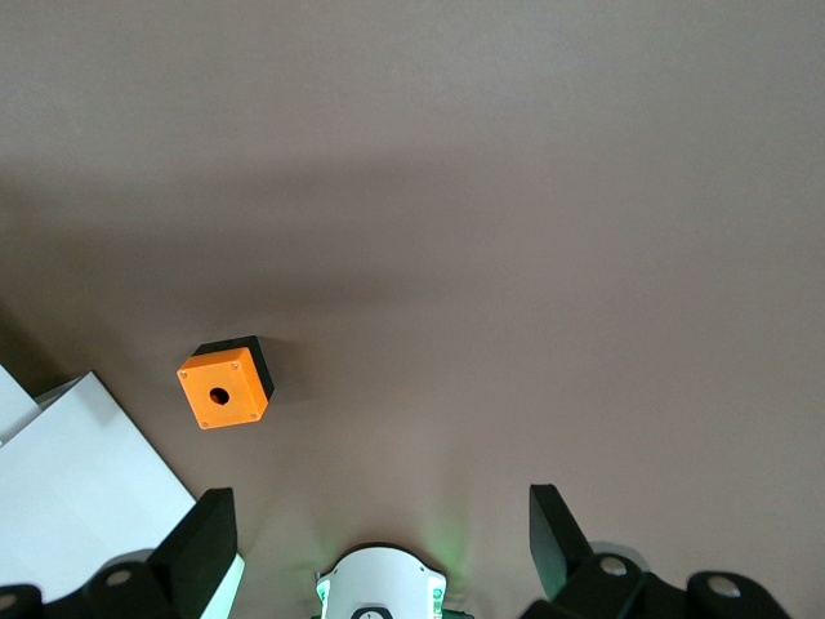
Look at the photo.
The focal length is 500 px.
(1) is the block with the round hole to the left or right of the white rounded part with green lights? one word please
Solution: left
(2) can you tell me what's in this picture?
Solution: a robot gripper's black fingers are at the bottom edge of a plain brownish-grey surface, with a small two-tone block and some white panels off to the left.
(3) Width across the orange cube located at (224, 386), please. A rough figure will do.
Solution: About 9 cm.
(4) So how far away from us is the orange cube located at (224, 386) in this picture? A rough figure will do.
Solution: Somewhere near 53 cm.
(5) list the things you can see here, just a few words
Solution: orange and black block, white panels, black gripper fingers, white rounded part with green lights
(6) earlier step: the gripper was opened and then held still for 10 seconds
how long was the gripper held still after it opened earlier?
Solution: it was held still for 10 seconds.
